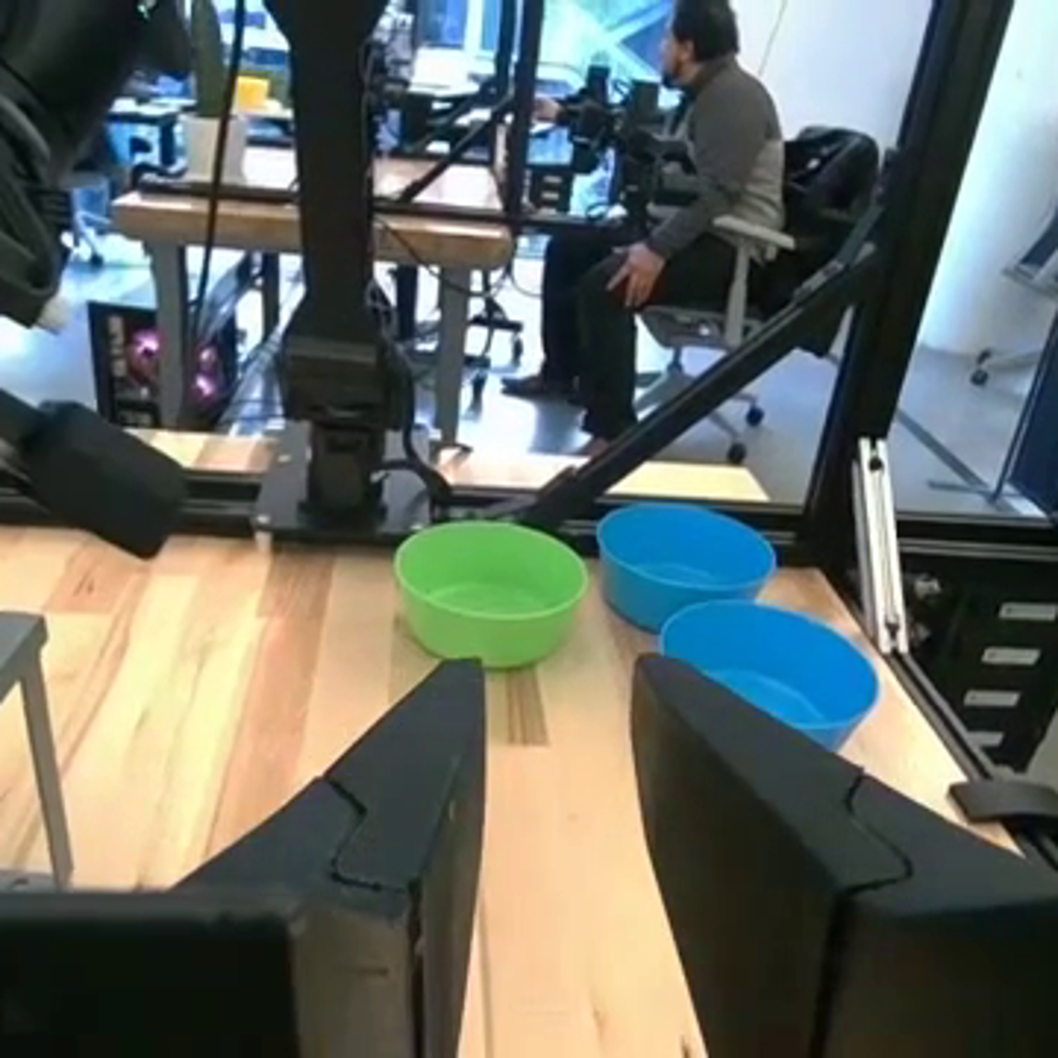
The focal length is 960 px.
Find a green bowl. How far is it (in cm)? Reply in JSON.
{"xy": [489, 574], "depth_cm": 63.5}
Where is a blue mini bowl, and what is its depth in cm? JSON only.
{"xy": [756, 648], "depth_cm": 56.9}
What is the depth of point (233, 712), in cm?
51.6
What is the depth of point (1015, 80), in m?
3.249
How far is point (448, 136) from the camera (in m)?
2.516
